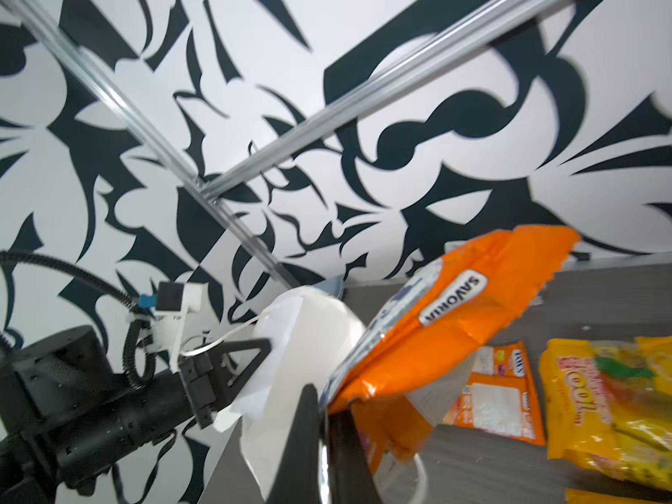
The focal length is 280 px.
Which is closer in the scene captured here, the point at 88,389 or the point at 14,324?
the point at 88,389

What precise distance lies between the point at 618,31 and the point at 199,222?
2.782 feet

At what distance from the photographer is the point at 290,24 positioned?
0.424 m

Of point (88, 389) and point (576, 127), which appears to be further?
point (576, 127)

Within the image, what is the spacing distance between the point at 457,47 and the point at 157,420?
0.524 metres

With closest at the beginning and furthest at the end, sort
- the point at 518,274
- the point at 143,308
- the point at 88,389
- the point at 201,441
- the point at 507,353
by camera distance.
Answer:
the point at 518,274, the point at 88,389, the point at 143,308, the point at 507,353, the point at 201,441

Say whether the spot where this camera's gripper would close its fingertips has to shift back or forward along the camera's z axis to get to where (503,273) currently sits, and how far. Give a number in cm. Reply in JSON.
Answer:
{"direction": "back", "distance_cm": 2.1}

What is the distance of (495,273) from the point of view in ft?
0.241

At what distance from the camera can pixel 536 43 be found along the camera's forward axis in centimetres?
34.1

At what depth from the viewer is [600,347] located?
1.147ft

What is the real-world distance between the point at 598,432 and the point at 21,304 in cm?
89.6

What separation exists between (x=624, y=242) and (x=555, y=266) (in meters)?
0.571

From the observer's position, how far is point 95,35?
56.5 cm

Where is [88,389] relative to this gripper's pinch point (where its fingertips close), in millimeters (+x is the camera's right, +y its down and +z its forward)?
(-217, 62, 156)

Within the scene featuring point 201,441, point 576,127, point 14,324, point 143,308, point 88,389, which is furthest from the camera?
point 201,441

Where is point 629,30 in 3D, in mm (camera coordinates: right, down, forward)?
(322, -227, 306)

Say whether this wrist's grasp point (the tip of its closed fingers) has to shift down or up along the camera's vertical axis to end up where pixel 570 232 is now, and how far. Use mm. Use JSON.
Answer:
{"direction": "up", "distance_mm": 56}

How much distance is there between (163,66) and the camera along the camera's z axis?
0.558 m

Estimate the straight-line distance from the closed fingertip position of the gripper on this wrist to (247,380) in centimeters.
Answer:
28.3

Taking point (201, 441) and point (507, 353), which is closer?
point (507, 353)

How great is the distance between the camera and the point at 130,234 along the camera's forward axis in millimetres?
657

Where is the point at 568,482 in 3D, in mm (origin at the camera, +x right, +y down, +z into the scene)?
(284, 262, 336)

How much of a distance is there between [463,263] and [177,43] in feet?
2.123

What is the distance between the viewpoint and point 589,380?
13.03 inches

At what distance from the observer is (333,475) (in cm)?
6.3

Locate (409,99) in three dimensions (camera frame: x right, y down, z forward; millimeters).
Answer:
(115, -223, 439)

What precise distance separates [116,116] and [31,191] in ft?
0.758
